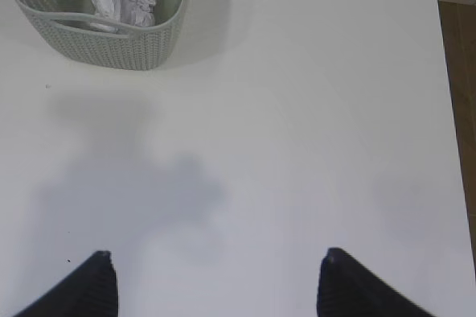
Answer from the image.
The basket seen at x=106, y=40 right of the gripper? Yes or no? No
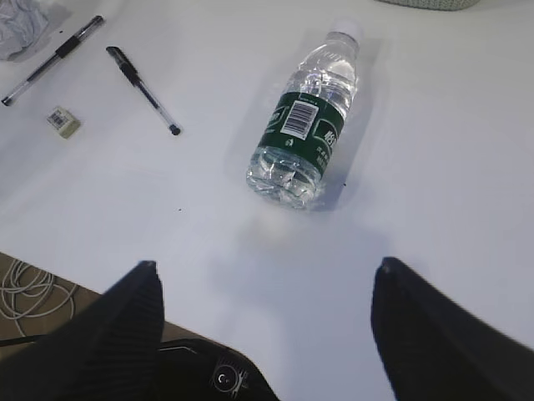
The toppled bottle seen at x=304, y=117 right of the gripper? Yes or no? Yes
